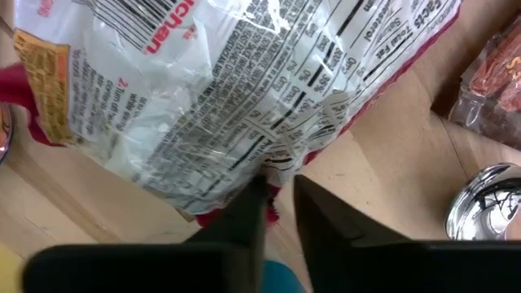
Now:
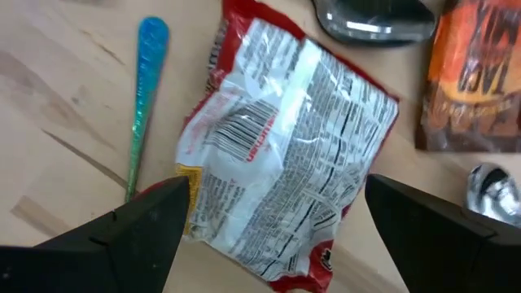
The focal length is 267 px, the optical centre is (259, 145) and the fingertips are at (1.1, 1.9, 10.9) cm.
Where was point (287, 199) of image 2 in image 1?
[218, 127]
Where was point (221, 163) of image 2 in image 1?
[99, 45]
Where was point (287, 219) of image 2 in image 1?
[217, 154]
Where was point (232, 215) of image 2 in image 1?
[128, 135]
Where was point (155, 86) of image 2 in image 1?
out of view
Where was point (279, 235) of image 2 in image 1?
[205, 172]
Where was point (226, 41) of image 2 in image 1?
out of view
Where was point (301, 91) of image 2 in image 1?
out of view
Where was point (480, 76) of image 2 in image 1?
out of view
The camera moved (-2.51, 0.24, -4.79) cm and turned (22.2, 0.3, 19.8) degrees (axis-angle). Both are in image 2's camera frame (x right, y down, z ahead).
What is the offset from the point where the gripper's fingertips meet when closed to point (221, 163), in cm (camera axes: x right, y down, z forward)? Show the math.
Match in image 1: (99, 45)
Lens distortion: small
Without the rotation = (99, 45) rotated by (-22.2, -0.3, -19.8) degrees = (95, 209)
Shift in x = 95 - 221 = -126 px
Pixels from centre = 95 - 259 = -164 px
Depth = (focal length * move right - pixels from centre * move ahead) / shift = (267 * (-2.51) - (-164) * (-4.79)) / (-126) = (-670.17 - 785.56) / (-126) = -1455.73 / (-126) = 11.6 cm
Right of the camera = (x - centre x) * depth / focal length = (221 - 259) * 11.6 / 267 = -1.7 cm
Down from the camera = (y - centre y) * depth / focal length = (163 - 145) * 11.6 / 267 = 0.8 cm
From the fingertips = (right, down, depth) - fingertips = (-1.7, 0.8, 11.6) - (1.1, 1.9, 10.9) = (-2.8, -1.1, 0.7) cm
Between the fingers? maybe
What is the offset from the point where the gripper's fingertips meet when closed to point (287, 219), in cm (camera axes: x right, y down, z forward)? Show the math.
Match in image 1: (217, 154)
Lens distortion: small
Without the rotation = (217, 154) rotated by (-22.2, -0.3, -19.8) degrees = (236, 279)
Shift in y = 279 - 219 = 60 px
Pixels from centre = 279 - 145 = 134 px
Depth = (focal length * move down - pixels from centre * move ahead) / shift = (267 * 0.24 - 134 * (-4.79)) / 60 = (64.08 - (-641.86)) / 60 = 705.94 / 60 = 11.8 cm
Right of the camera = (x - centre x) * depth / focal length = (287 - 259) * 11.8 / 267 = 1.2 cm
Down from the camera = (y - centre y) * depth / focal length = (219 - 145) * 11.8 / 267 = 3.3 cm
From the fingertips = (right, down, depth) - fingertips = (1.2, 3.3, 11.8) - (1.1, 1.9, 10.9) = (0.1, 1.4, 0.9) cm
Between the fingers? maybe
